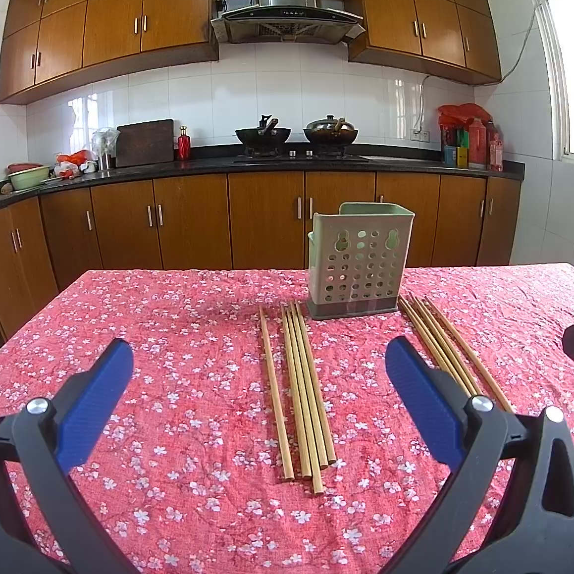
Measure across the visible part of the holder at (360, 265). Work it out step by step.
True size ≈ 15.8 cm
Opposite edges: (359, 315), (362, 203)
Size in pixels = sqrt((362 - 359)^2 + (315 - 203)^2) = 112 px
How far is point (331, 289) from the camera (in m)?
0.389
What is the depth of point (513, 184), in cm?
147.2
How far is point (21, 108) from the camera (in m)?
1.670
